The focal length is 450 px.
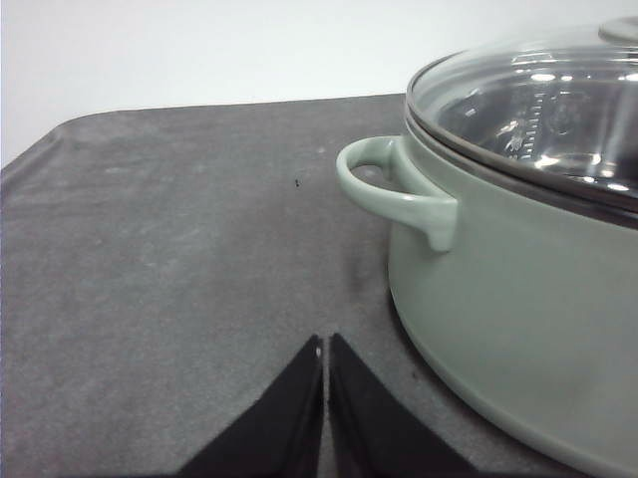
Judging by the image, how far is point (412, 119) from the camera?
0.21m

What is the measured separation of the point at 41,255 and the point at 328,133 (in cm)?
35.0

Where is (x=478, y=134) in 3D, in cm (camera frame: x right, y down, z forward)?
(9.5, -6.7, 29.4)

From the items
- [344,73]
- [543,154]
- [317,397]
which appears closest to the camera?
[317,397]

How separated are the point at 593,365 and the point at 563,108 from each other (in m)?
0.22

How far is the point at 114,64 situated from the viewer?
0.66 metres

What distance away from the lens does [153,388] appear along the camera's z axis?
26.3 cm

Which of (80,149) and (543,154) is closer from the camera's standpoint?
(543,154)

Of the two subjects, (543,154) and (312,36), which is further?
(312,36)

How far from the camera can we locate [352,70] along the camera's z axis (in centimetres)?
69.3

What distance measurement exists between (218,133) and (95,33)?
238 mm

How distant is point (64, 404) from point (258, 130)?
432mm

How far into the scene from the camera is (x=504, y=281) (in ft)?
0.56

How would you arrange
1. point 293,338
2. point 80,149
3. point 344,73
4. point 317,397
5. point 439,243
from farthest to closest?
point 344,73, point 80,149, point 293,338, point 439,243, point 317,397

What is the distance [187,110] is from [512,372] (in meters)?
0.65

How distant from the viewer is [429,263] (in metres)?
0.21

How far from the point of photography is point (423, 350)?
242 millimetres

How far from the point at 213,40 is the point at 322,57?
0.520ft

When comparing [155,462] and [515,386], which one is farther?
[155,462]

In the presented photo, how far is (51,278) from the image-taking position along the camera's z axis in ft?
1.17

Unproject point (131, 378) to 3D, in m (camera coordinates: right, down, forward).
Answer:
(-0.119, 0.084, 0.270)

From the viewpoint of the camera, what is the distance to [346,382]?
3.82 inches

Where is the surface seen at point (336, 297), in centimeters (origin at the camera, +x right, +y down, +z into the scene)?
(0.3, 4.2, 32.1)
